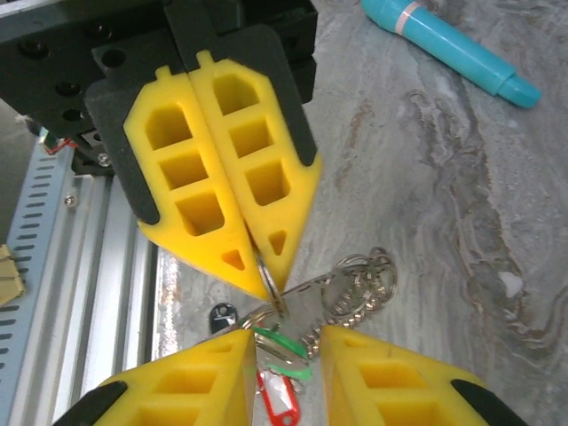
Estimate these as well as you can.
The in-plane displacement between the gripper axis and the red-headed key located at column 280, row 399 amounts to 0.004 m left and 0.155 m down.
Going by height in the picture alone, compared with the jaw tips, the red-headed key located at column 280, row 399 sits lower.
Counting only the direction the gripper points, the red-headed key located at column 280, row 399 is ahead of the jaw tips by 0.097 m.
